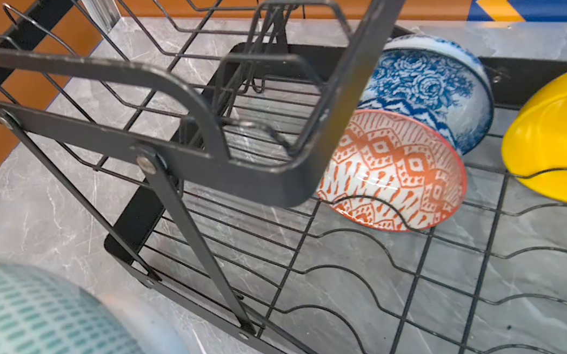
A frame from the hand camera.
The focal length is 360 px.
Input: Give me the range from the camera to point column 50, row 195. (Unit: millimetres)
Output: 450 mm.
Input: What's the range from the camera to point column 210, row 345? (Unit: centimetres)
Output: 31.8 cm.
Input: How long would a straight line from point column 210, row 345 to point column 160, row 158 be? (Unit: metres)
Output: 0.253 m.
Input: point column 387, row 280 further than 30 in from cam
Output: Nope.
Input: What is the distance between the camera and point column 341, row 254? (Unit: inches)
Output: 13.9 in.
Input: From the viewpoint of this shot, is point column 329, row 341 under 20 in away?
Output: Yep.
